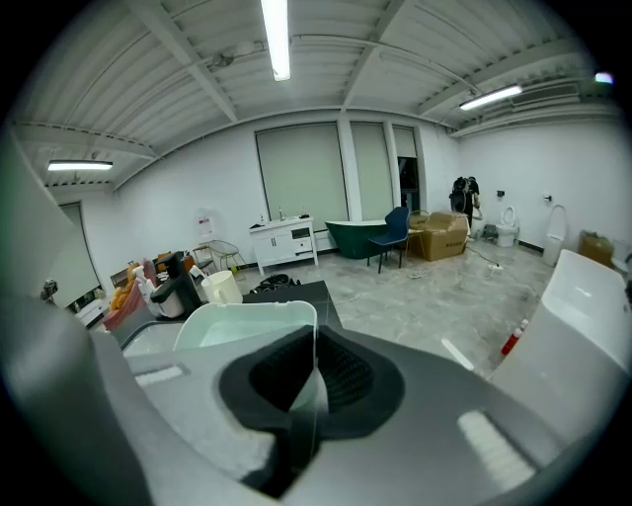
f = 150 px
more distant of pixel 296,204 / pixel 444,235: pixel 296,204
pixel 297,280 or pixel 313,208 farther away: pixel 313,208
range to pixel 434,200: 2.89 m
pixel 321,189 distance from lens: 2.76 m
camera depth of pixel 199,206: 2.35 m
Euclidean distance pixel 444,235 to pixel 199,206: 4.16 m
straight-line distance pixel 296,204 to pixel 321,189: 0.56 m
